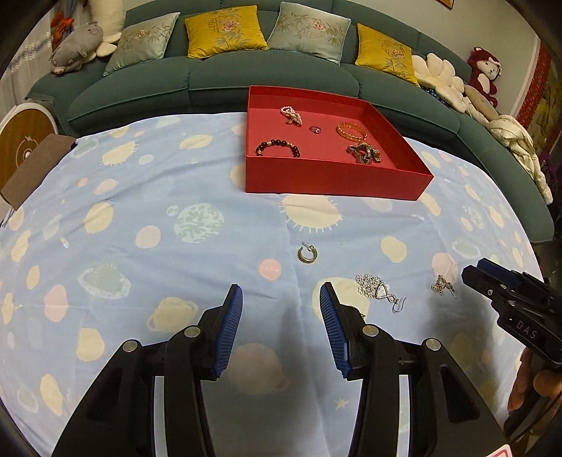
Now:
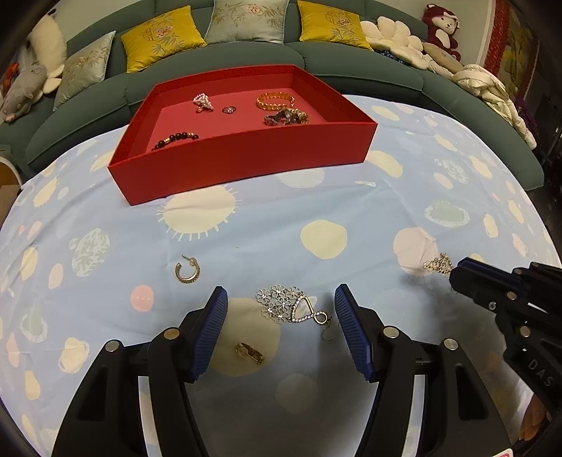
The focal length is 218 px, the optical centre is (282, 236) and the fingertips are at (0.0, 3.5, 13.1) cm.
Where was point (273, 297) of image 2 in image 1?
[365, 280]
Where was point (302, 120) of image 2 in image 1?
[376, 157]
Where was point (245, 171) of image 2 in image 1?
[341, 190]
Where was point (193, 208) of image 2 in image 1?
[308, 208]
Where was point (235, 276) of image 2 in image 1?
[341, 263]
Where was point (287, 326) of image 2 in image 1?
[373, 300]
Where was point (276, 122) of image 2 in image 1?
[357, 152]
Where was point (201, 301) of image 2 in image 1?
[319, 276]
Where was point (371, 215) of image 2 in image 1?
[420, 239]
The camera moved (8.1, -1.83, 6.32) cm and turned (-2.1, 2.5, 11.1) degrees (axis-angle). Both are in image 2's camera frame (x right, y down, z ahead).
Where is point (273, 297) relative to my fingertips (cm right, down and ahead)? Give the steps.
In image 1: (365, 280)
Lens distortion: too large to triangulate
Depth by eye ≈ 13.1 cm
Right of the camera = (x − centre x) × depth ÷ focal length = (273 − 282) × 13.1 ÷ 218 = -0.5 cm
Down from the camera = (y − centre y) × depth ÷ focal length = (297 − 236) × 13.1 ÷ 218 = 3.7 cm
From the fingertips = (right, down, depth) − fingertips = (-0.5, 3.7, 13.1) − (0.0, 3.5, 13.1) = (-0.5, 0.2, 0.0) cm
Is that point where the fingertips would close? yes
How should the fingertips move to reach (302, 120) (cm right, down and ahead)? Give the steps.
In image 1: (376, 157)
Lens distortion: too large to triangulate
Depth by eye ≈ 24.1 cm
Right of the camera ≈ 2.5 cm
Down from the camera ≈ -14.2 cm
From the fingertips = (right, down, depth) − fingertips = (2.5, -14.2, 24.1) − (0.0, 3.5, 13.1) = (2.5, -17.7, 11.0) cm
Is that point where the fingertips would close? no
